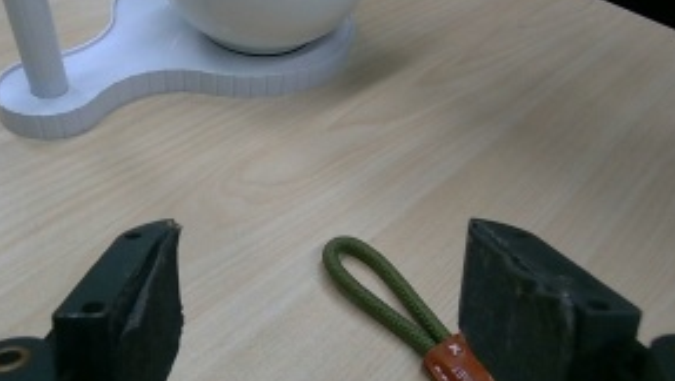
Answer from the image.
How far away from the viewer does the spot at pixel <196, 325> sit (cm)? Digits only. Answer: 20
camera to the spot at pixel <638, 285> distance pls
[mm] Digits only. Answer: 263
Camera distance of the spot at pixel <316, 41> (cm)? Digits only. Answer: 34
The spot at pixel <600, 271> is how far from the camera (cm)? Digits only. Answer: 26
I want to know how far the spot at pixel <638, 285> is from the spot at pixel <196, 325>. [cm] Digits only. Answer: 21
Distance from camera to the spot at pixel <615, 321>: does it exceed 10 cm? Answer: no
